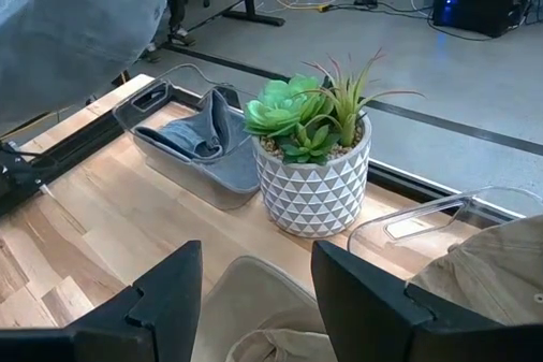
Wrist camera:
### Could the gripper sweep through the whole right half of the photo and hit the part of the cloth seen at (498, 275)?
Yes.

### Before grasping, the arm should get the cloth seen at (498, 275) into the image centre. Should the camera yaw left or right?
Right.

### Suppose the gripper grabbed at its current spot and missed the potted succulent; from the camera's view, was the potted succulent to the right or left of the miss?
Right.

